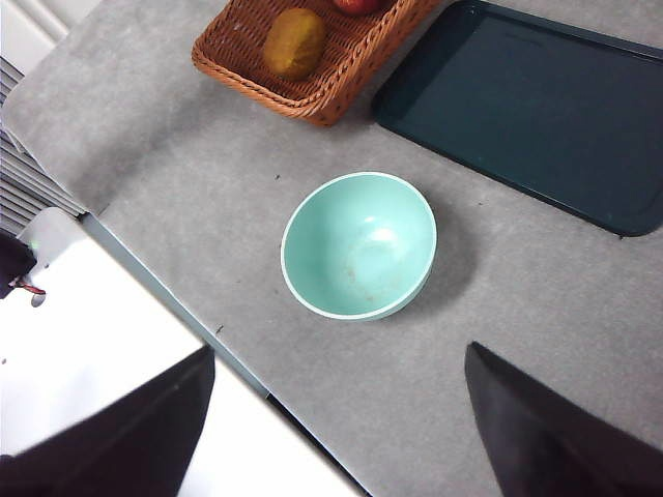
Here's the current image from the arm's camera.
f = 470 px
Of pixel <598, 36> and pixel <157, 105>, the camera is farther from pixel <157, 105>.
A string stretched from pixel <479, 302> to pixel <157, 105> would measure 443 mm.
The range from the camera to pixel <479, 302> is 354 mm.
